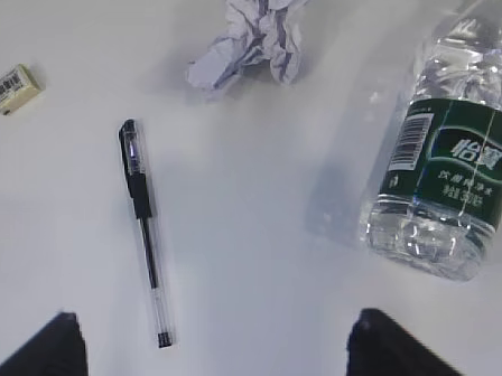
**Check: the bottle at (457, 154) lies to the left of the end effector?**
No

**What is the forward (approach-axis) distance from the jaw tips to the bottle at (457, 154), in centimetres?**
Around 15.3 cm

